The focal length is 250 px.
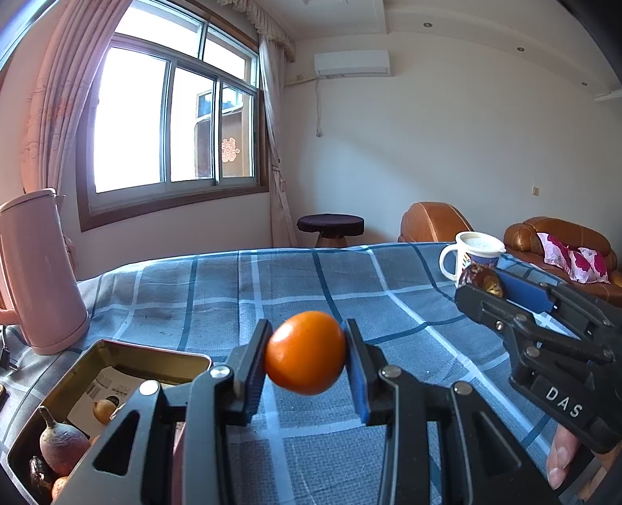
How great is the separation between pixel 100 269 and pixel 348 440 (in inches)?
46.65

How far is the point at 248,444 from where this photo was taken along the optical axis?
136 millimetres

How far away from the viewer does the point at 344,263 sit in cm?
41.4

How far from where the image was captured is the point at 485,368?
7.50 inches

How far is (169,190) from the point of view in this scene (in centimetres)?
125.2

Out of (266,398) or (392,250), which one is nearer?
(266,398)

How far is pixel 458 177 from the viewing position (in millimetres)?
2046

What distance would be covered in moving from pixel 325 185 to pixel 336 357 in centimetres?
249.8

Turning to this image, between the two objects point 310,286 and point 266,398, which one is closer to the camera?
point 266,398

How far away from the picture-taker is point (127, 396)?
6.05 inches

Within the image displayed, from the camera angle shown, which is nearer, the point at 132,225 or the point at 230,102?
the point at 132,225

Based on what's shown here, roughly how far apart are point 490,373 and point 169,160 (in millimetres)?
1618

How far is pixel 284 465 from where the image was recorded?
0.392 feet

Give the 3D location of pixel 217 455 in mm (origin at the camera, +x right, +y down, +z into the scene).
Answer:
(-22, 49, 40)

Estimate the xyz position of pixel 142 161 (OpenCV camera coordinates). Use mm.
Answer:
(-946, -530, 1062)

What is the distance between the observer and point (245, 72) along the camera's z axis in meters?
1.904

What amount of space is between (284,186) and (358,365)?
2433 mm

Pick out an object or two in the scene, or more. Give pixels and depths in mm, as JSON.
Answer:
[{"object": "table", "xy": [273, 279], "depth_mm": 369}, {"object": "tin", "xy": [148, 350], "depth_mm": 175}]
